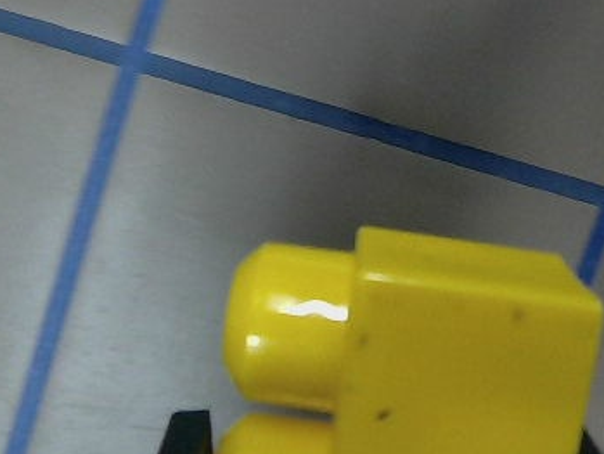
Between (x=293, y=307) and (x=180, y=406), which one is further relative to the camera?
(x=180, y=406)

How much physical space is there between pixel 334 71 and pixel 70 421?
0.21m

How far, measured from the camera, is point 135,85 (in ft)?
1.21

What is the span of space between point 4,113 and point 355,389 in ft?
0.98

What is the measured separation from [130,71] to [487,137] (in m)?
0.17

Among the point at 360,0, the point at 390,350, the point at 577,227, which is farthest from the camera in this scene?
the point at 577,227

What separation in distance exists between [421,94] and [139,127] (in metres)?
0.13

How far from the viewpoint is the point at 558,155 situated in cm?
37.8

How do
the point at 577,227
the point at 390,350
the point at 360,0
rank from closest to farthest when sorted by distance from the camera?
the point at 390,350 → the point at 360,0 → the point at 577,227

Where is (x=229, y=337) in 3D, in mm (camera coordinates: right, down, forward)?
(-12, 17, 131)

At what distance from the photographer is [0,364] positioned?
39.5 centimetres

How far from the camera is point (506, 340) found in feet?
0.39

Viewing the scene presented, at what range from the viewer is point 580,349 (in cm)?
11.8

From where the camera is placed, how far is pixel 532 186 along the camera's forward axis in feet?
1.25

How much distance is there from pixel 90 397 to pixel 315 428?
28.8 centimetres

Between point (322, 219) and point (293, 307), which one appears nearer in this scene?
point (293, 307)

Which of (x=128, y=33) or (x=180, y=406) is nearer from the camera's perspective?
(x=128, y=33)

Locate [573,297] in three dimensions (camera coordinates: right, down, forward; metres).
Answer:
(0.040, 0.010, 0.118)

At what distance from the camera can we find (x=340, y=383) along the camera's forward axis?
0.12m

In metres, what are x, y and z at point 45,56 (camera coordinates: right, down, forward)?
(-0.117, -0.078, 0.365)

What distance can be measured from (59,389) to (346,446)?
0.31 m

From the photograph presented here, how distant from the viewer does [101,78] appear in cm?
36.7

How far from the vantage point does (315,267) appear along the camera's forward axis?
0.434 ft
